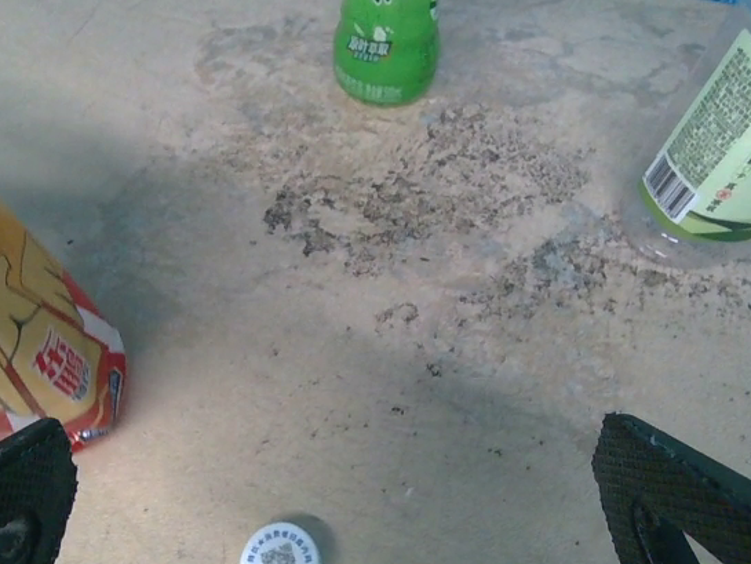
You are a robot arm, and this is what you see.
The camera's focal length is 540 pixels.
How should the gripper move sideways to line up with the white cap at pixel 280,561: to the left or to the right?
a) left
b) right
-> a)
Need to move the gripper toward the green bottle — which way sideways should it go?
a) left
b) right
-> b)
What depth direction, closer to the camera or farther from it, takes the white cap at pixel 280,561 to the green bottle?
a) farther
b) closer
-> a)
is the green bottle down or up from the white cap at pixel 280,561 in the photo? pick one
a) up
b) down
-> a)
